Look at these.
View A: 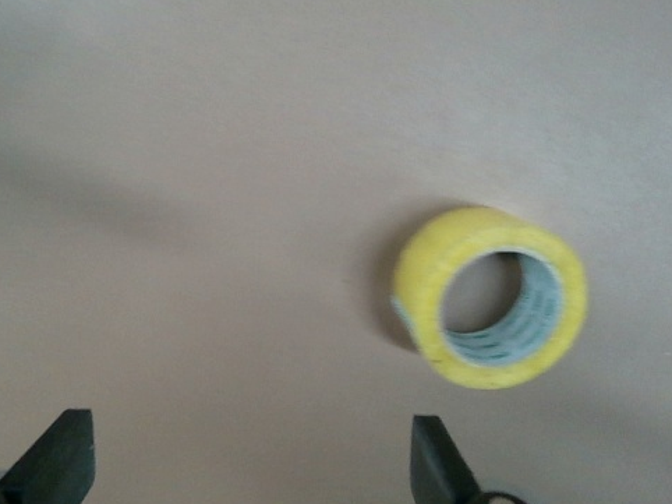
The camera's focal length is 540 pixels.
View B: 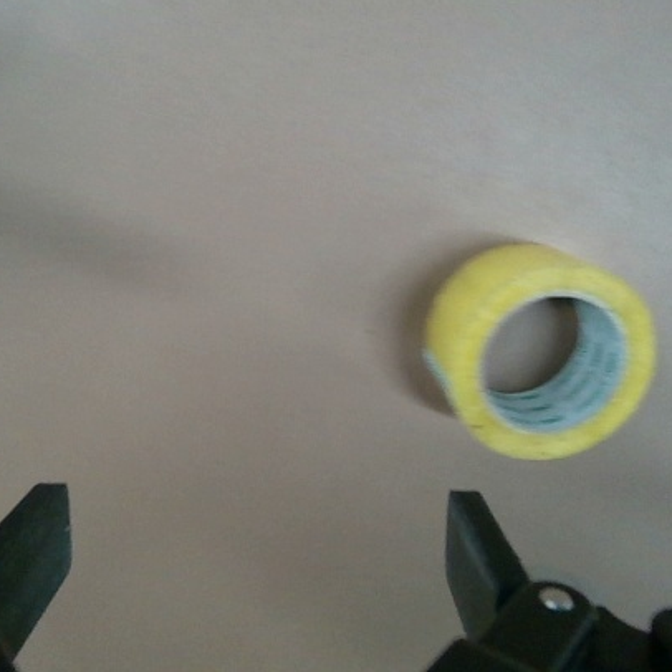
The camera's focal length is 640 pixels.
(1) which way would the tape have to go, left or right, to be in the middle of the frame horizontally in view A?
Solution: left
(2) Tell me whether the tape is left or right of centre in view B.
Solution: right
